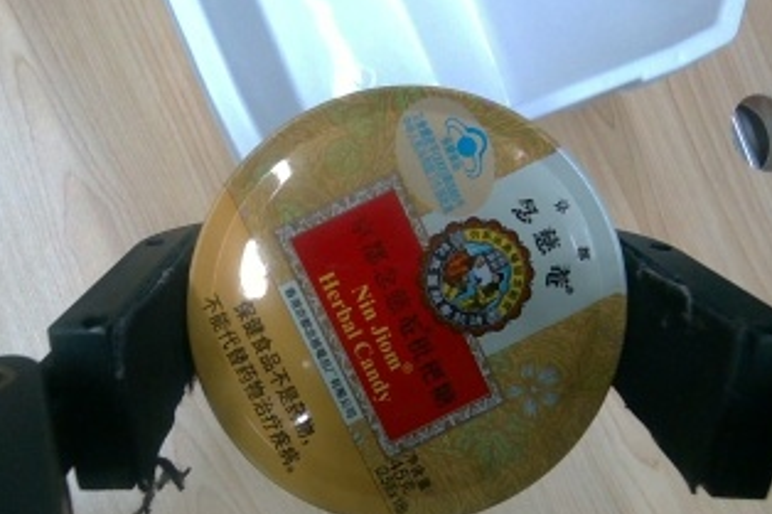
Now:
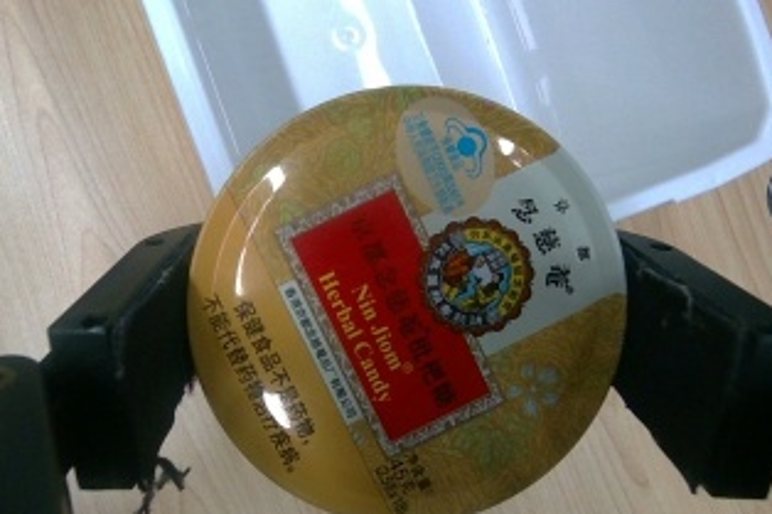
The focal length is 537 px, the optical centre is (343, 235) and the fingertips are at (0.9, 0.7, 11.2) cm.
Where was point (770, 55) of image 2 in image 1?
out of view
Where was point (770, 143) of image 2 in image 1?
[730, 25]
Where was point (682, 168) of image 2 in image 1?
[645, 51]
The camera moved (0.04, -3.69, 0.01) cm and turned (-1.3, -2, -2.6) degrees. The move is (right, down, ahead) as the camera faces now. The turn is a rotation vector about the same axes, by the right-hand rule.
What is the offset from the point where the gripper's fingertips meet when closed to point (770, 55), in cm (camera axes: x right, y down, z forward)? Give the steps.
Match in image 1: out of view, so can't triangulate
Depth ≈ 16.7 cm
Right of the camera ≈ 13.5 cm
Down from the camera ≈ -5.7 cm
From the fingertips = (right, down, depth) - fingertips = (13.5, -5.7, 16.7) - (0.9, 0.7, 11.2) = (12.6, -6.4, 5.5) cm
Would the fingertips close on that exact spot? no
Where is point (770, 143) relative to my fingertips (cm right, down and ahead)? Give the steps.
Match in image 1: (730, 25)
Lens distortion: small
With the camera's turn undone = (730, 25) rotated by (1.3, 2, 2.6) degrees = (773, 24)
Shift in y = 24 - 143 = -119 px
Pixels from centre = 24 - 235 = -211 px
Depth = (focal length × move down - pixels from centre × move ahead) / shift = (537 × (-3.69) - (-211) × 0.01) / (-119) = (-1981.53 - (-2.11)) / (-119) = -1979.42 / (-119) = 16.6 cm
Right of the camera ≈ 13.4 cm
Down from the camera ≈ -2.9 cm
From the fingertips = (right, down, depth) - fingertips = (13.4, -2.9, 16.6) - (0.9, 0.7, 11.2) = (12.5, -3.6, 5.4) cm
Would the fingertips close on that exact spot? no
